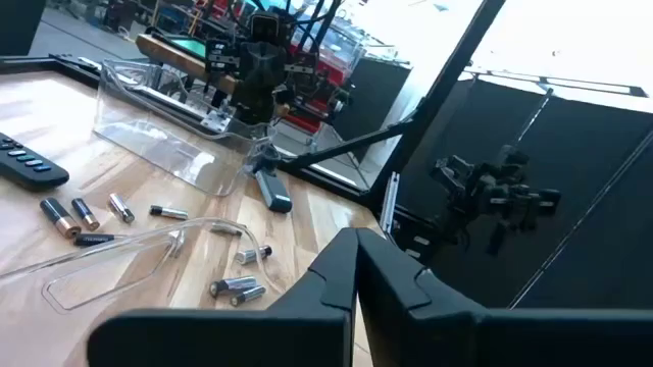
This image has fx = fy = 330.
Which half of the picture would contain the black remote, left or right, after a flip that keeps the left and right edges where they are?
Left.
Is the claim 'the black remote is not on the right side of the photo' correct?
Yes.
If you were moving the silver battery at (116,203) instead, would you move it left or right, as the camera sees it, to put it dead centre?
Right.
